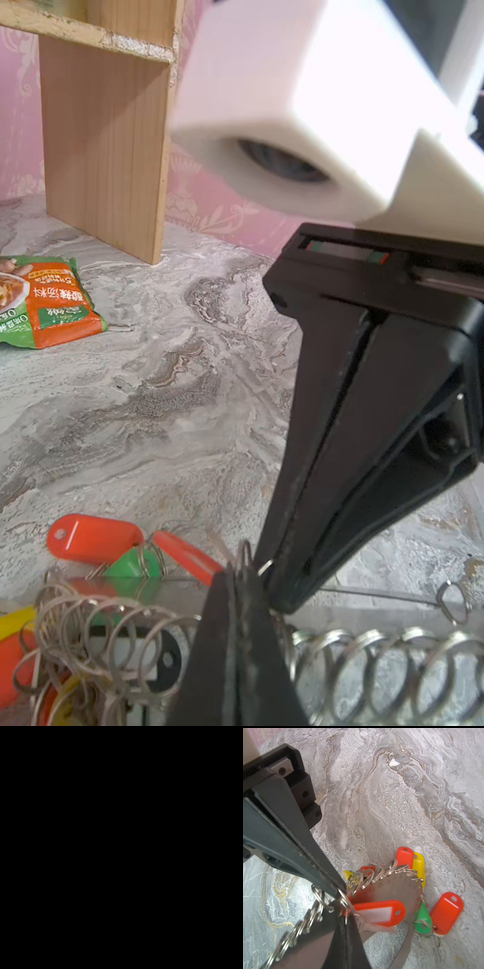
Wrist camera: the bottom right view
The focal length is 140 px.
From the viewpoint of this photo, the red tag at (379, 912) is 9.9 centimeters away.
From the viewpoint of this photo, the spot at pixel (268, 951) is 17.7 centimeters away.
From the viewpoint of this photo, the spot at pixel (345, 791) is 26.8 centimeters away.
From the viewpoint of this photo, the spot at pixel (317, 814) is 14.3 centimeters away.
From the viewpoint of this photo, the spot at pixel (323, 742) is 34.4 centimeters away.
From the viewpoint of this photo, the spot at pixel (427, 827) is 21.8 centimeters away.
